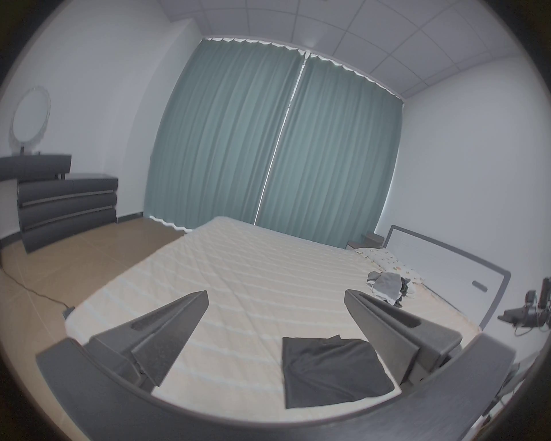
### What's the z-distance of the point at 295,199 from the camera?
1.822 m

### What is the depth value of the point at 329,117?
1.603 m

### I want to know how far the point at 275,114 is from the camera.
1.577 m

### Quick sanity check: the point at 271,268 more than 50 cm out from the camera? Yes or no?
yes

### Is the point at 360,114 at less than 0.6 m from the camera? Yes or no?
no

